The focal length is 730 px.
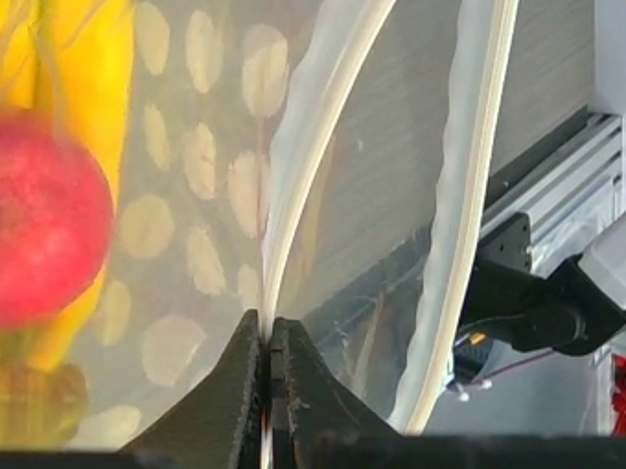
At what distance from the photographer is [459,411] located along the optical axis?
2.266ft

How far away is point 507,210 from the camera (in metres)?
0.67

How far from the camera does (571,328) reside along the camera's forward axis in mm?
536

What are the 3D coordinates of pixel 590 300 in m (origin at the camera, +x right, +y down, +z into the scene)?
(0.203, 0.049, 0.536)

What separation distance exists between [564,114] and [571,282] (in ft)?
0.78

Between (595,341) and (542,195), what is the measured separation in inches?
8.26

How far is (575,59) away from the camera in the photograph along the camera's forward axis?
27.82 inches

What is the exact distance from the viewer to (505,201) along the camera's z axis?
0.67 m

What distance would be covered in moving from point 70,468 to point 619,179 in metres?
0.88

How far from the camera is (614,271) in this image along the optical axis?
519 millimetres

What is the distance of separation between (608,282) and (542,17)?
25.8 centimetres

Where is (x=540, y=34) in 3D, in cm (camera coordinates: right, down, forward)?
(20.3, -17.9, 65.0)

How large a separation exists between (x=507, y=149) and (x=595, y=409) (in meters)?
0.46

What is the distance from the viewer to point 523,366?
764mm

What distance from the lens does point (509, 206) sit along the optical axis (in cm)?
67.3

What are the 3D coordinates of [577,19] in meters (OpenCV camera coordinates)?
(0.250, -0.205, 0.691)

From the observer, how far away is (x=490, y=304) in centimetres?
59.5
